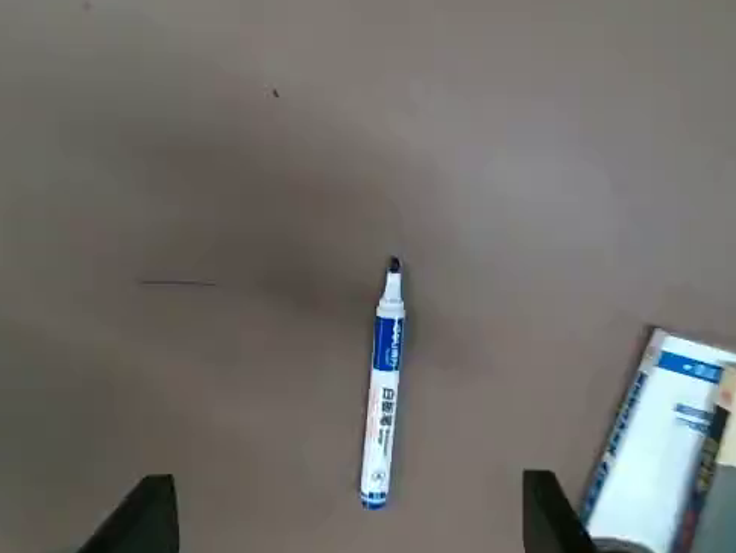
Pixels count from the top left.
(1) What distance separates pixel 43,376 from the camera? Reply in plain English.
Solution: 33.2 cm.
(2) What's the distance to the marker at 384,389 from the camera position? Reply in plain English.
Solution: Depth: 30.9 cm.
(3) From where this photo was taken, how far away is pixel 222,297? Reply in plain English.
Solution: Its depth is about 31.8 cm.
